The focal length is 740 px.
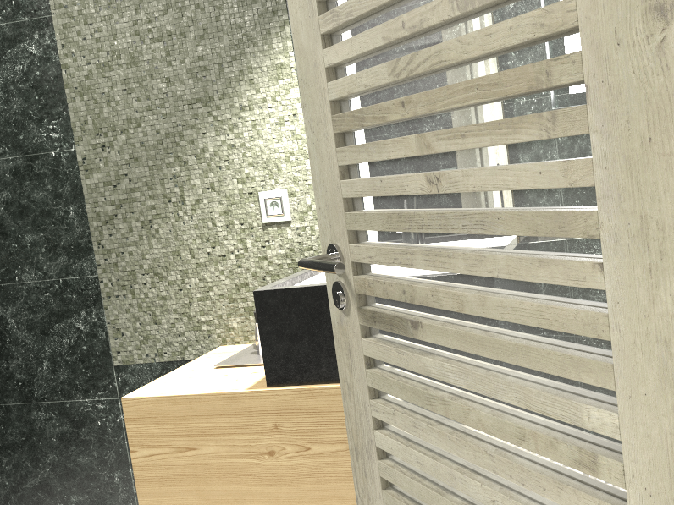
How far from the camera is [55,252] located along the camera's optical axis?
3524 mm

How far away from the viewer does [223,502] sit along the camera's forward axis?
263 centimetres

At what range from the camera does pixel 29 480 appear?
376 cm

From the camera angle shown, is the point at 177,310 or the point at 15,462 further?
the point at 15,462

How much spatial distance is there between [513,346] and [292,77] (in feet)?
7.00

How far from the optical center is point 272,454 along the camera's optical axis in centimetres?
253

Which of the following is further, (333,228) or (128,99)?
(128,99)

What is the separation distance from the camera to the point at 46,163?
347 centimetres

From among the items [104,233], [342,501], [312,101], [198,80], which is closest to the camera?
[312,101]

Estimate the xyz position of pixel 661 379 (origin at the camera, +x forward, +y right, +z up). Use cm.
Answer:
(82, 38, -15)

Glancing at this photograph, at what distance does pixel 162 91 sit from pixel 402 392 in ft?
7.13

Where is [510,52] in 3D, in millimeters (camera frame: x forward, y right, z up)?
(1003, 240, 280)

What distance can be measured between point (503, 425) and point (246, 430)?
1.55 m

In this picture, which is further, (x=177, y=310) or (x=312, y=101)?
(x=177, y=310)

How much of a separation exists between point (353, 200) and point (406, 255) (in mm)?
249

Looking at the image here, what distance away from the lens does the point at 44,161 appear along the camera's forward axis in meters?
3.47

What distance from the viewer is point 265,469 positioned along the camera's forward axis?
8.37ft

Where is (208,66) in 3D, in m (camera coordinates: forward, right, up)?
(3.12, -0.51, 0.76)

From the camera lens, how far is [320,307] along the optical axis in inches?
95.2

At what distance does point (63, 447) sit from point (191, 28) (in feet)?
6.44

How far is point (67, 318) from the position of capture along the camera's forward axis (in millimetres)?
3553

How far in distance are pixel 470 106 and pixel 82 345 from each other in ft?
9.28

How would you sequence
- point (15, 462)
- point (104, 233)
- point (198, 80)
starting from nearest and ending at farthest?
point (198, 80), point (104, 233), point (15, 462)
